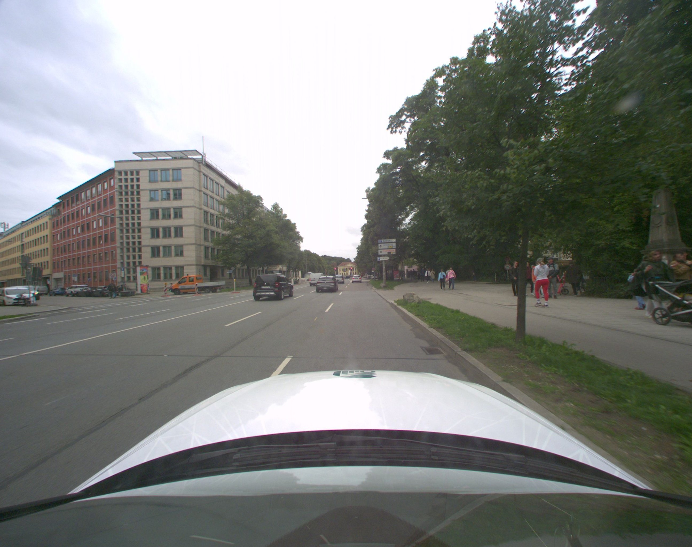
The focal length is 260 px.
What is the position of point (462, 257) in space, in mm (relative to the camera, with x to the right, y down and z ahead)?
(12208, -1563, 28334)

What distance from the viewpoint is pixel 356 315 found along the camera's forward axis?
975 centimetres

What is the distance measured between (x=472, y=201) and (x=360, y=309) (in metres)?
7.22

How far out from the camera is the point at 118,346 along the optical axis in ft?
18.7

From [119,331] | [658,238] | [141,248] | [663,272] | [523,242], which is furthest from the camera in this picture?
[141,248]

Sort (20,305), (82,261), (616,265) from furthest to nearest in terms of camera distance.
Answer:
(82,261) → (20,305) → (616,265)

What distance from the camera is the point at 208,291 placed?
105 feet

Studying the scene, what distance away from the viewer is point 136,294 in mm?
34492

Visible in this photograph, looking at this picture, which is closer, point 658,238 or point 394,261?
point 658,238

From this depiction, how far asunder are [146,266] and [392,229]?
39045 mm

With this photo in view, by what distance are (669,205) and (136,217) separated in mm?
56659

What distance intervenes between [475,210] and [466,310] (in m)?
5.47

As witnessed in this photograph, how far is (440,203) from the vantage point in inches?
223

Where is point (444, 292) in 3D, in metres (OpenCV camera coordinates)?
(6.88, 1.46, 18.92)

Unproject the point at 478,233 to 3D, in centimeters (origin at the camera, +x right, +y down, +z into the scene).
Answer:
(296, -87, 603)

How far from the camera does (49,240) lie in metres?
58.9

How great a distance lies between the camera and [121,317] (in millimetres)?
11394

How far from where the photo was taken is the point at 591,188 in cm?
380

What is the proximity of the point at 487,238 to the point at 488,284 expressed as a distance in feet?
68.1

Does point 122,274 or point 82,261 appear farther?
point 82,261

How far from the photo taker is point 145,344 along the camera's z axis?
5865 mm

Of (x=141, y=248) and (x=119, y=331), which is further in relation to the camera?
(x=141, y=248)

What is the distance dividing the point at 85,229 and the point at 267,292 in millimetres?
56790
